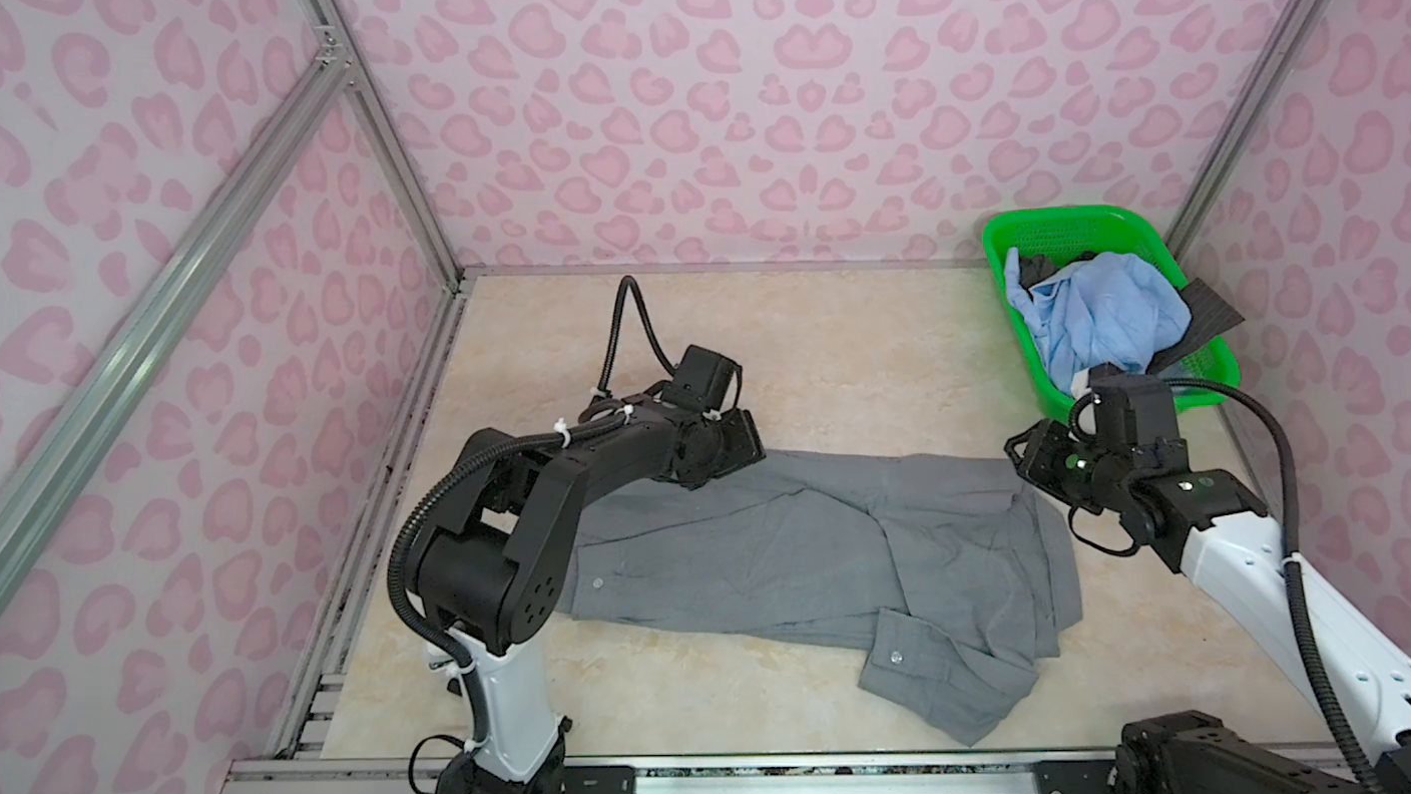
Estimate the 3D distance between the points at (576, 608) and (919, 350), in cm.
59.3
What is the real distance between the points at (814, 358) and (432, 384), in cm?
57.0
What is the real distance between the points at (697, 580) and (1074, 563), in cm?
45.2
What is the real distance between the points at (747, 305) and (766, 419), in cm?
21.1
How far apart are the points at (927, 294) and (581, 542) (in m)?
0.641
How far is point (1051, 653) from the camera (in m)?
0.821
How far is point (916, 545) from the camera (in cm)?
90.5
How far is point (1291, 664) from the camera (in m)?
0.492
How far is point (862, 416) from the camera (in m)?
1.051
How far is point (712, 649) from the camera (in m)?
0.853
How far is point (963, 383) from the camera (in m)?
1.084
